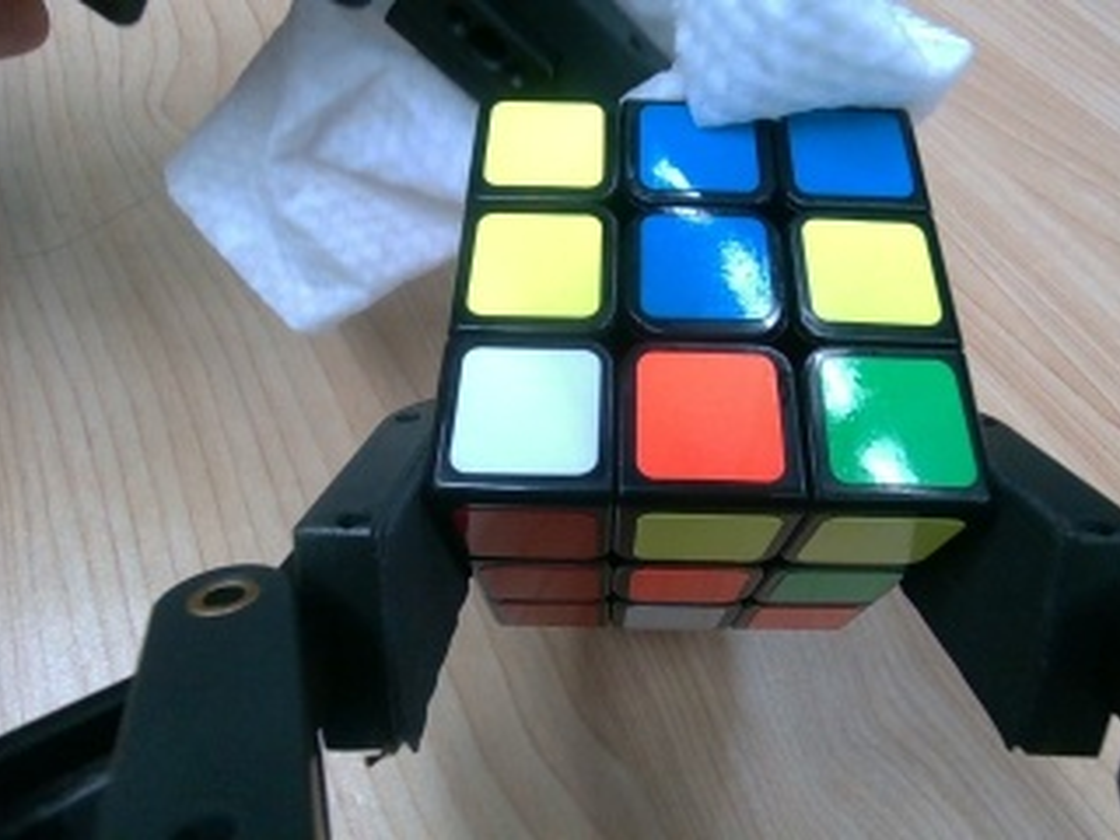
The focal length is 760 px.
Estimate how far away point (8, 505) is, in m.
0.155
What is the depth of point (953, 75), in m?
0.086
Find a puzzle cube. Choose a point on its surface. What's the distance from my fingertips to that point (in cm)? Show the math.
Where the fingertips would meet: pixel (668, 463), depth ≈ 11.2 cm
Puzzle cube: pixel (708, 295), depth ≈ 8.0 cm
Forward = object depth − fingertip depth = 8.0 − 11.2 = -3.2 cm
Right of the fingertips ≈ 0.2 cm
Down from the fingertips ≈ -2.0 cm
Total distance = √(forward² + right² + down²) = √((-3.2)² + 0.2² + (-2.0)²) = 3.8 cm
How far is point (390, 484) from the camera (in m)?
0.073
